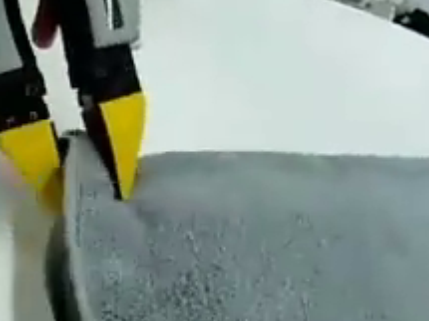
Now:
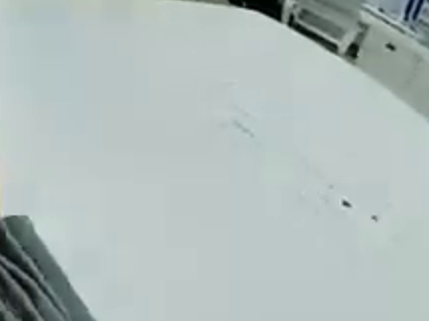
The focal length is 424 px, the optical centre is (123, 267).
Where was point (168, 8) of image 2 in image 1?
[380, 25]
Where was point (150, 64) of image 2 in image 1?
[396, 68]
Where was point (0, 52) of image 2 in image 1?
[281, 23]
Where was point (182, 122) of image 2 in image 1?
out of view
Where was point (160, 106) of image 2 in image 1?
[419, 103]
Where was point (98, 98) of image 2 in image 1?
[377, 83]
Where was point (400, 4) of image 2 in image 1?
out of view
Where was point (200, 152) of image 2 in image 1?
out of view
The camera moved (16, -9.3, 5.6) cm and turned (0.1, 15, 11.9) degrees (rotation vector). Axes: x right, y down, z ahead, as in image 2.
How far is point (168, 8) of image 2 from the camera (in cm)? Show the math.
In image 1: (380, 25)
Lens distortion: too large to triangulate
Estimated depth: about 75.9 cm
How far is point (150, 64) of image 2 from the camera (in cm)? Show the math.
In image 1: (396, 68)
Lens distortion: too large to triangulate
Estimated depth: about 49.2 cm
